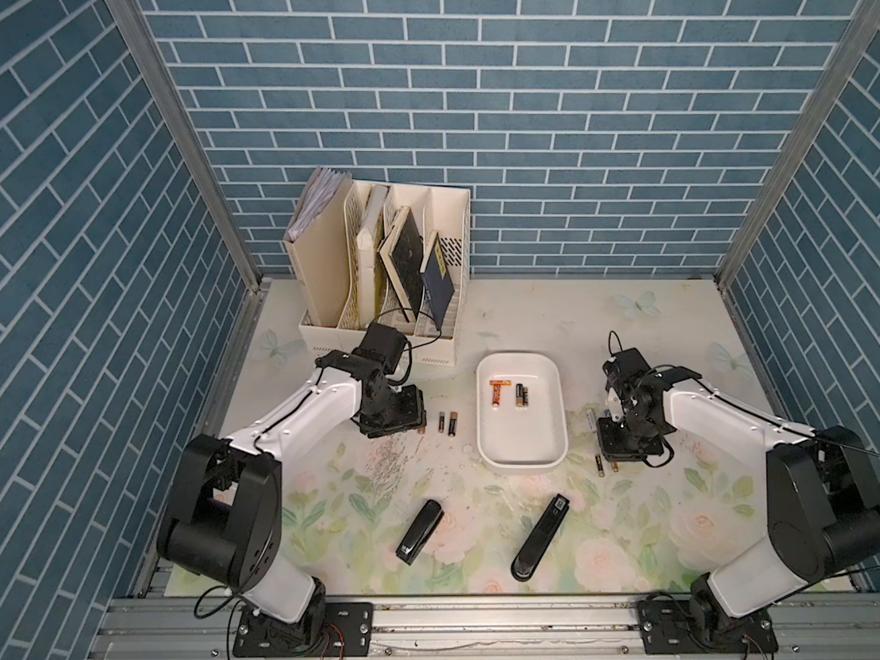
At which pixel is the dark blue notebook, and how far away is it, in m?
(435, 283), 1.035 m
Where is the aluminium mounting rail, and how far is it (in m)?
(443, 634), 0.764 m
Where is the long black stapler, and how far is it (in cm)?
(531, 550), 78.8 cm
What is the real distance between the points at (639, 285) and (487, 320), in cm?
39.7
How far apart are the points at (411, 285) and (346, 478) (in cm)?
41.1
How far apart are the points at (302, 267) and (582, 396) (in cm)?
60.3
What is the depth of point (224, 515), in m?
0.450
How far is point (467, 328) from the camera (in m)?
1.139
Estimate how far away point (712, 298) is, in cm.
121.4
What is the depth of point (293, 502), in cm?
88.3
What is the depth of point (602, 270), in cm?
127.2
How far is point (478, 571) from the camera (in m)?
0.812
